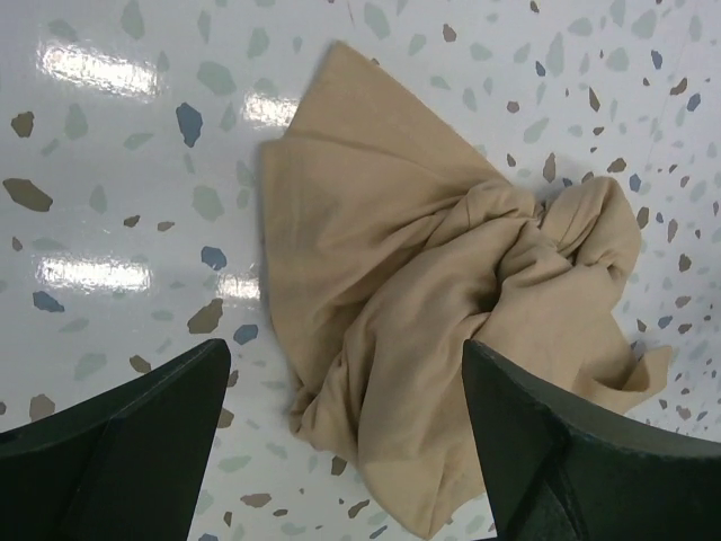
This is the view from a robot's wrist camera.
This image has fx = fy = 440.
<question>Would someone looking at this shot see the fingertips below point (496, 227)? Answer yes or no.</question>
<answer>Yes</answer>
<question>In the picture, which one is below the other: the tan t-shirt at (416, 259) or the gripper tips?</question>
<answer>The gripper tips</answer>
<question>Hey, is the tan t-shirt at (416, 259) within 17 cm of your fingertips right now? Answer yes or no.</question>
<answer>Yes</answer>
